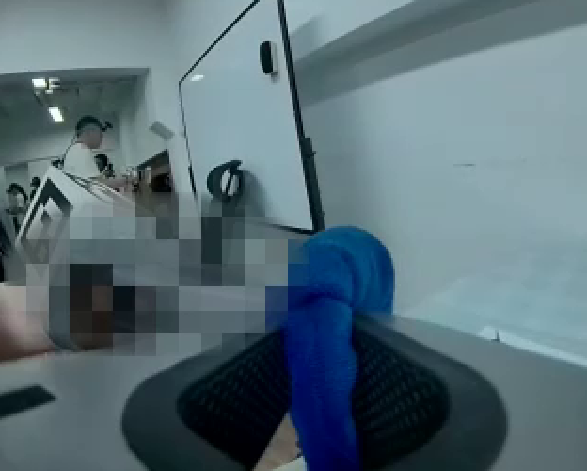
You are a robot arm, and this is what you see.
[INFO] camera range gap the spot at (181, 172) over the spot at (382, 332) (cm): 236.1
[INFO] camera range gap the spot at (559, 112) over the spot at (382, 255) (cm): 38.3
[INFO] camera range gap the spot at (177, 36) over the spot at (322, 40) (cm): 103.6
[INFO] distance from the spot at (322, 40) to the spot at (559, 112) (cm): 79.0
[INFO] true distance the spot at (510, 161) to the spot at (382, 332) (cm): 84.2
[INFO] camera range to the spot at (510, 161) (cm): 65.0
